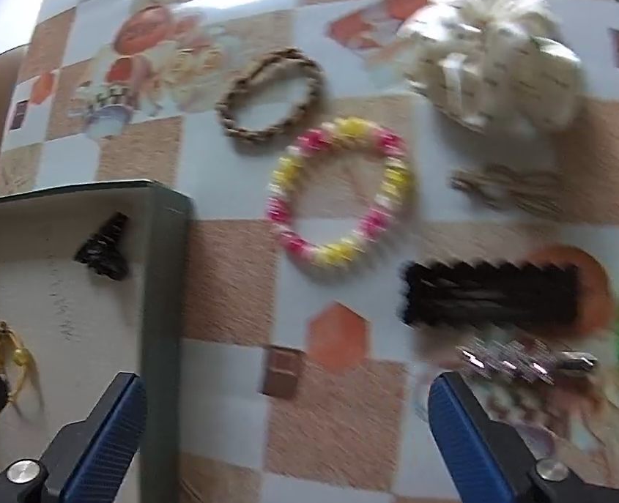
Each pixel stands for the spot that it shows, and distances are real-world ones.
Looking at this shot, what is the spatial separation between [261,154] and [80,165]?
0.138 meters

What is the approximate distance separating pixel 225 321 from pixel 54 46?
28.5 cm

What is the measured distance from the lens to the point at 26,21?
49.54 inches

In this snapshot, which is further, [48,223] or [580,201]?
[48,223]

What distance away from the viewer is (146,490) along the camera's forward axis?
19.5 centimetres

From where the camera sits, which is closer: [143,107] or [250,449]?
[250,449]

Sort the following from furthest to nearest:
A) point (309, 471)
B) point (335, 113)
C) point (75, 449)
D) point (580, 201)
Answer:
point (335, 113) > point (309, 471) > point (580, 201) > point (75, 449)

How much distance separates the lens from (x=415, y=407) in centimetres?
19.4

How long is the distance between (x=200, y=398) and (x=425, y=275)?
13.3 cm

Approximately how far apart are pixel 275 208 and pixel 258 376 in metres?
0.084

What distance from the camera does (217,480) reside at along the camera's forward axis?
0.714 feet

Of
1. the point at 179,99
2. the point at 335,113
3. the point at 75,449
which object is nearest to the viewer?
the point at 75,449

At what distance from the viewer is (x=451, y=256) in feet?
0.649

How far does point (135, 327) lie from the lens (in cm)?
24.1

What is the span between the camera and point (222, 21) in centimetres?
25.5

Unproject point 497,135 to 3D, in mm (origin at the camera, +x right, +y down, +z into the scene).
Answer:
(90, -55, 197)

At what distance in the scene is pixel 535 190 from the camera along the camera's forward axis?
188 millimetres

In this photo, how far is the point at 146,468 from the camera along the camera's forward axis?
198mm

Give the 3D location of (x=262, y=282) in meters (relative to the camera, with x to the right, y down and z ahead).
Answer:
(-0.023, 0.016, 0.225)

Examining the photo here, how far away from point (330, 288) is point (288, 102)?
0.101 meters

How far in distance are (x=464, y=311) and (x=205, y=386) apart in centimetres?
13.6

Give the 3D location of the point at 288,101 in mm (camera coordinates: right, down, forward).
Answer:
(-11, -81, 233)
